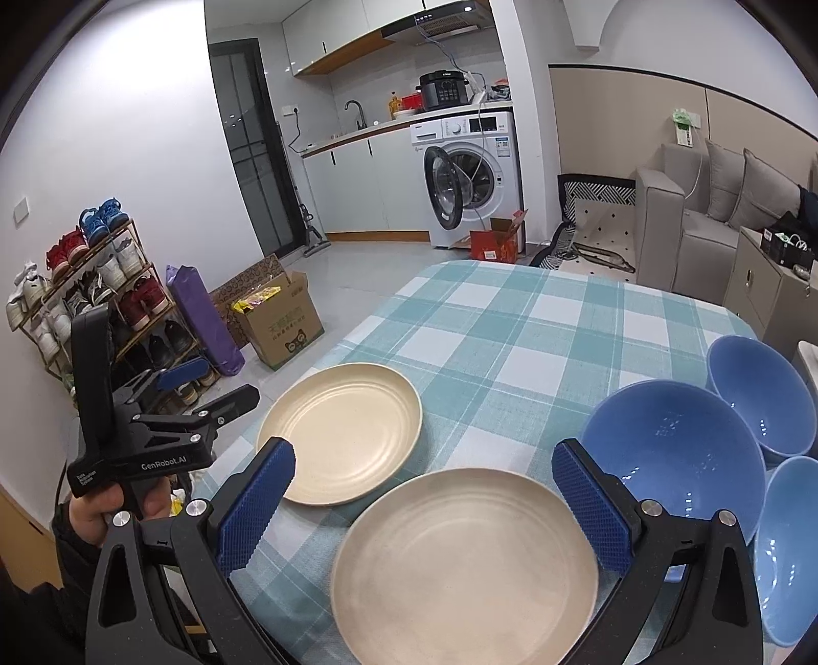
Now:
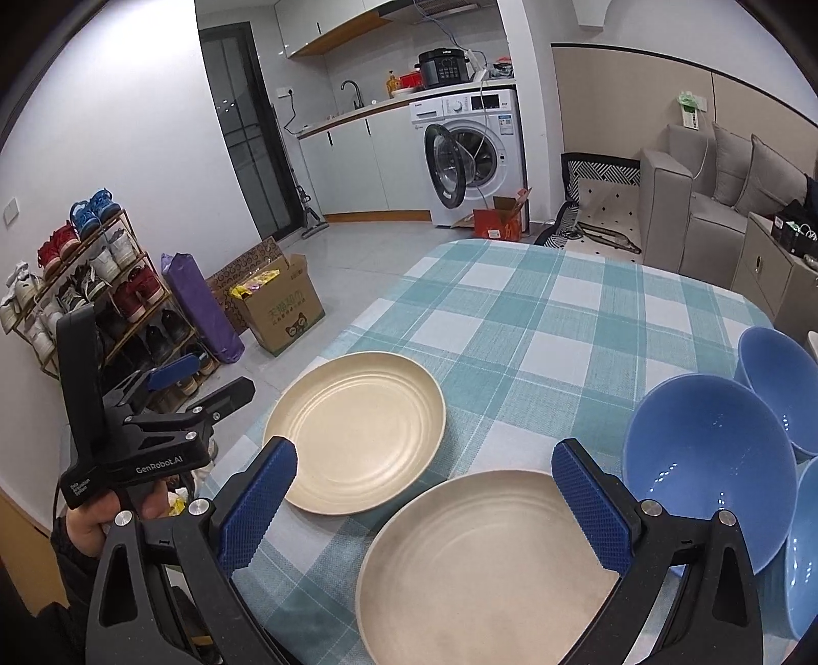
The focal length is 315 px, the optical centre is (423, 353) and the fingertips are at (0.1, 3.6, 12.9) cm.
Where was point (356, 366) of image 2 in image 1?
[344, 376]
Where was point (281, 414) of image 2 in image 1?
[275, 418]
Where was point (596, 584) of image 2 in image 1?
[560, 578]
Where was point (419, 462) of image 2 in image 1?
[396, 461]
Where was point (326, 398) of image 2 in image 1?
[317, 404]
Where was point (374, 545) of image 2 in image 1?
[350, 533]
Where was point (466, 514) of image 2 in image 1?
[435, 508]
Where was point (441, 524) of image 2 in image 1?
[412, 517]
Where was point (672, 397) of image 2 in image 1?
[630, 402]
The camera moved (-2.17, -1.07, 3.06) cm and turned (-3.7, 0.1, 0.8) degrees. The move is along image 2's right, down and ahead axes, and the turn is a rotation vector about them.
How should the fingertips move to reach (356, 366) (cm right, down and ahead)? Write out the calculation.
Match in image 1: (344, 376)
Lens distortion: too large to triangulate
Estimated depth ≈ 37.0 cm
Right of the camera ≈ -8.1 cm
Down from the camera ≈ 1.5 cm
Offset = (right, down, depth) − fingertips = (-8.1, 1.5, 37.0) − (0.1, 3.6, 12.9) = (-8.2, -2.1, 24.1) cm
Would the fingertips close on that exact spot? no
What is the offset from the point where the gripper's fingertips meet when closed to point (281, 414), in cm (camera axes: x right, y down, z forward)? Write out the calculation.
Match in image 1: (275, 418)
Lens distortion: too large to triangulate
Estimated depth ≈ 33.1 cm
Right of the camera ≈ -16.4 cm
Down from the camera ≈ 6.9 cm
Offset = (right, down, depth) − fingertips = (-16.4, 6.9, 33.1) − (0.1, 3.6, 12.9) = (-16.5, 3.3, 20.2) cm
Would the fingertips close on that exact spot? no
